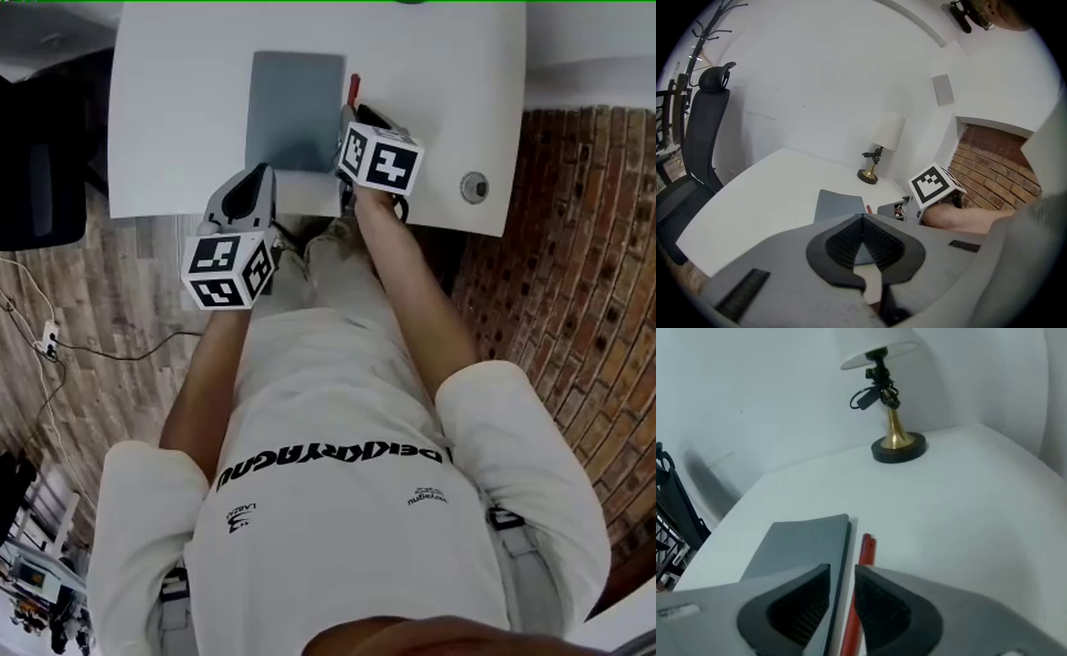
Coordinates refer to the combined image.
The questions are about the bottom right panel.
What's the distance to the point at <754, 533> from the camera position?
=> The camera is 26.3 centimetres from the point at <754, 533>.
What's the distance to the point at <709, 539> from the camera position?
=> The camera is 28.6 centimetres from the point at <709, 539>.
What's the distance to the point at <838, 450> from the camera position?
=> The camera is 47.6 centimetres from the point at <838, 450>.
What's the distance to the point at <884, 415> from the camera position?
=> The camera is 40.1 centimetres from the point at <884, 415>.
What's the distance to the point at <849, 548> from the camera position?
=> The camera is 19.1 centimetres from the point at <849, 548>.
